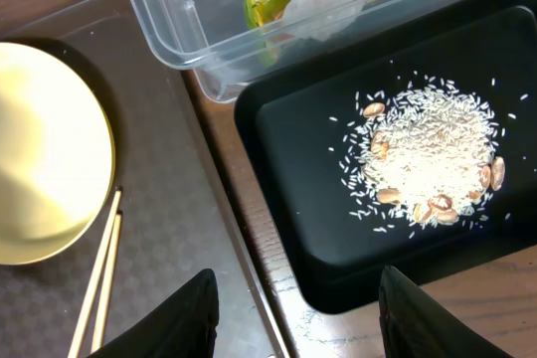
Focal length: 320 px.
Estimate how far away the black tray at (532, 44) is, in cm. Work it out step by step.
Physical size ≈ 19.6 cm
Edges: (402, 26), (485, 260)
Size in the image = √((485 - 402)² + (260 - 26)²) = 248 px
Depth = focal length · physical size / size in the image = 320 · 19.6 / 248 = 25.3 cm
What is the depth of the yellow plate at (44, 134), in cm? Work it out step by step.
Physical size ≈ 17.5 cm
Edges: (45, 53), (45, 258)
Size in the image = 258 - 53 = 205 px
Depth = focal length · physical size / size in the image = 320 · 17.5 / 205 = 27.3 cm
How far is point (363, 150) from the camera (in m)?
0.28
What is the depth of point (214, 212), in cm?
28.4
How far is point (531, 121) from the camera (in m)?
0.27
